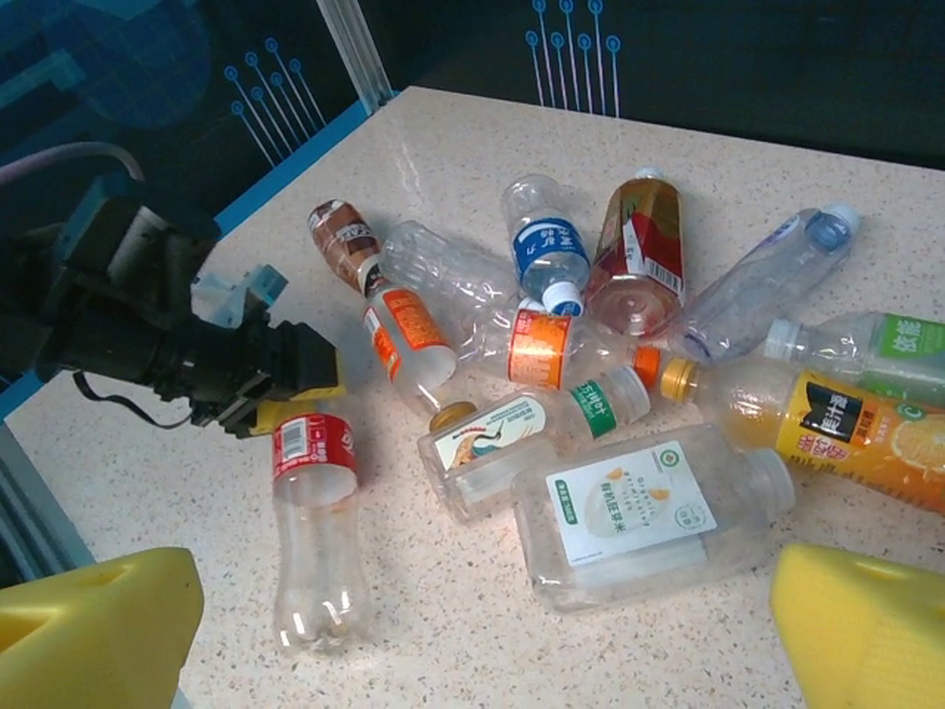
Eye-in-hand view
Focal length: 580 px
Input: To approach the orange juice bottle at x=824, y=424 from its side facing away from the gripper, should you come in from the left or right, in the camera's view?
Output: right
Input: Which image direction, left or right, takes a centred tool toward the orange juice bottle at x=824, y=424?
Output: right
